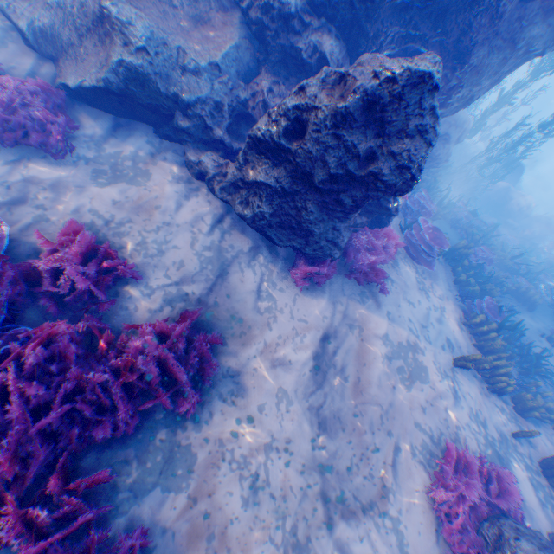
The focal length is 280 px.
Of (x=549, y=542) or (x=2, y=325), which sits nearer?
(x=2, y=325)

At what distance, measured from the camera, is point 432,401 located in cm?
611

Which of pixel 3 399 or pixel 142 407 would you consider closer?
pixel 3 399

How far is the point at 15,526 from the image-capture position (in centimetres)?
250

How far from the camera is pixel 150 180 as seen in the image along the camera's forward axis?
5.79m

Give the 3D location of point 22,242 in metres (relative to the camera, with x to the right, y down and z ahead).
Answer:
(-3.94, -0.53, 4.30)

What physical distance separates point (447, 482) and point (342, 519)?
86.1 inches

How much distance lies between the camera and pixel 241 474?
4016 mm

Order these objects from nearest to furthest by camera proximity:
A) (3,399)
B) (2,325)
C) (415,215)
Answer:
1. (3,399)
2. (2,325)
3. (415,215)

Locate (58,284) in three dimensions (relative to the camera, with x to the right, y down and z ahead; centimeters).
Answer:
(-304, 10, 385)

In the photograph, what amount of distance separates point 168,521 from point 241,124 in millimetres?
7028

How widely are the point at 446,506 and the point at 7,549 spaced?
606 centimetres

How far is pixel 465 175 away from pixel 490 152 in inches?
54.0

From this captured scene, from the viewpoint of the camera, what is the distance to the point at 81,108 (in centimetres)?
594

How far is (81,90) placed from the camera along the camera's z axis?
554 centimetres

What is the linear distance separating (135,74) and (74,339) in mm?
4826

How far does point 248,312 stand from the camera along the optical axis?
5359mm

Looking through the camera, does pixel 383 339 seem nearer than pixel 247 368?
No

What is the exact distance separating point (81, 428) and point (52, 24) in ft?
24.6

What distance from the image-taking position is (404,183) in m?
4.45

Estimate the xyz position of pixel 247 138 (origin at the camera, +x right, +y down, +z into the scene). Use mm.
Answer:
(-511, -2362, 4738)

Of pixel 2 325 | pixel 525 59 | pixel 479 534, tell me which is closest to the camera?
pixel 2 325

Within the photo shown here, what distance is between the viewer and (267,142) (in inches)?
178
